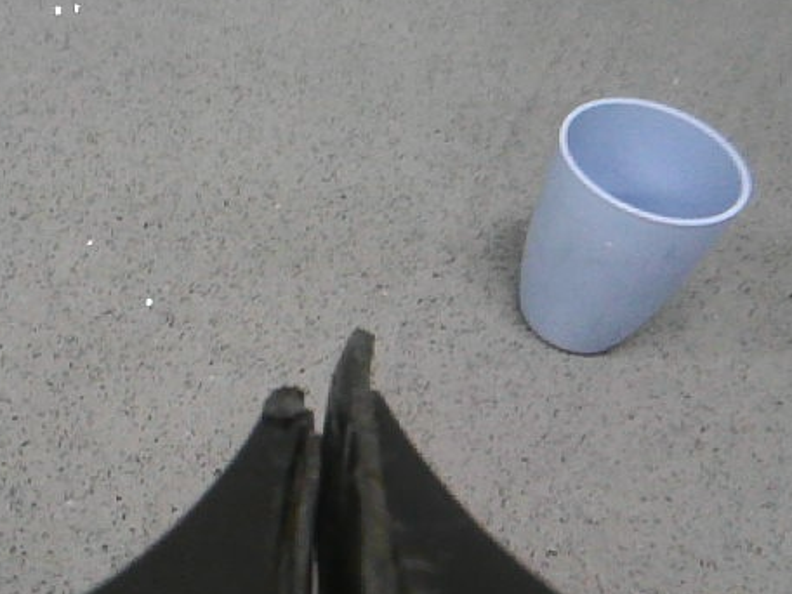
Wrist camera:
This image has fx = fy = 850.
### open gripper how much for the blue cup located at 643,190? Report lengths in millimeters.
72mm

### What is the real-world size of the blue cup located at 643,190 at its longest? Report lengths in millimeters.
118mm

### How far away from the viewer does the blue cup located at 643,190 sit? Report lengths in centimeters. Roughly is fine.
40cm

